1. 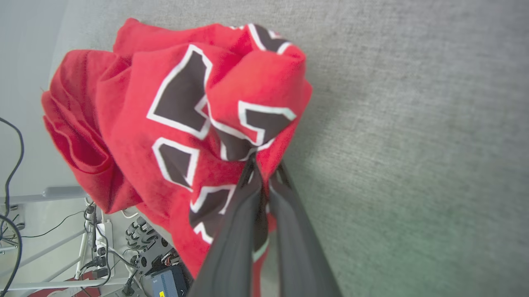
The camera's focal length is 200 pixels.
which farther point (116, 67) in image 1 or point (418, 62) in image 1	point (116, 67) in image 1
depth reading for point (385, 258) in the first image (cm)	9
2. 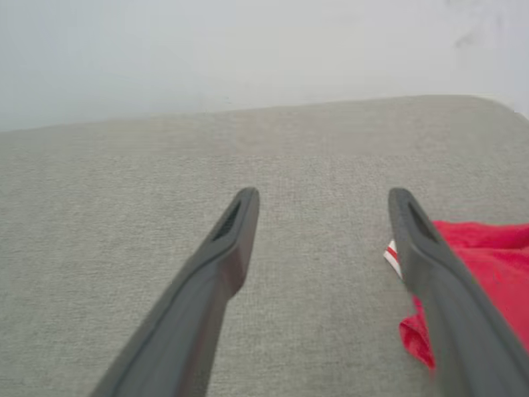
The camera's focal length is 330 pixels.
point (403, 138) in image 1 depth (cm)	9
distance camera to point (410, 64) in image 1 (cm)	8
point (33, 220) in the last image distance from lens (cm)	31
